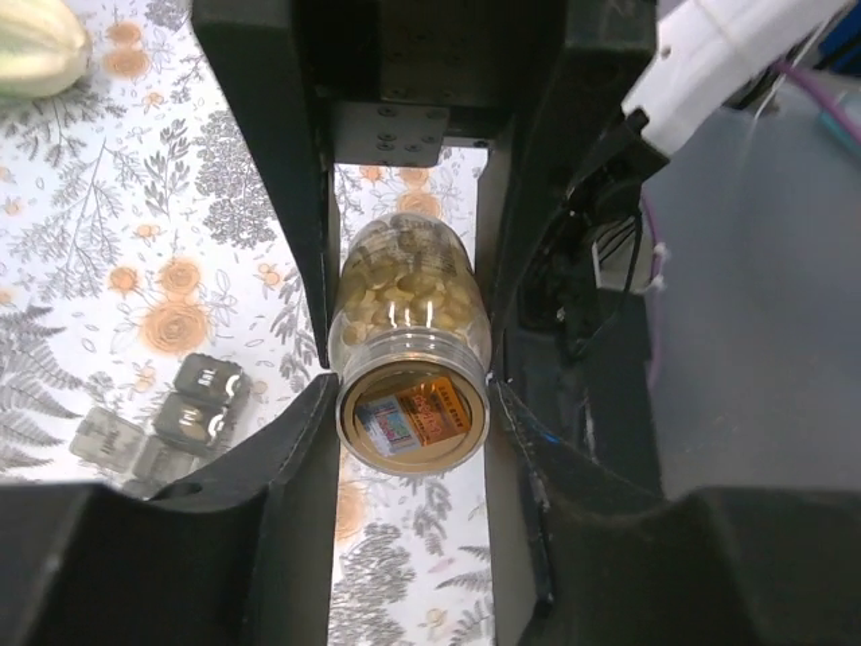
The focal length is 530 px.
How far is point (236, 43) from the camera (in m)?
0.110
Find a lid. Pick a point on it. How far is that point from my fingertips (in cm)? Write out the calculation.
Where the fingertips would meet: at (415, 391), depth ≈ 14.9 cm
Lid: at (413, 416), depth ≈ 13.4 cm
Forward = object depth − fingertip depth = 13.4 − 14.9 = -1.5 cm
Right of the fingertips ≈ 0.0 cm
Down from the fingertips ≈ 0.4 cm
Straight-line distance = √(forward² + right² + down²) = √((-1.5)² + 0.0² + 0.4²) = 1.6 cm
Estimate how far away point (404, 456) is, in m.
0.140
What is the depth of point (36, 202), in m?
0.401
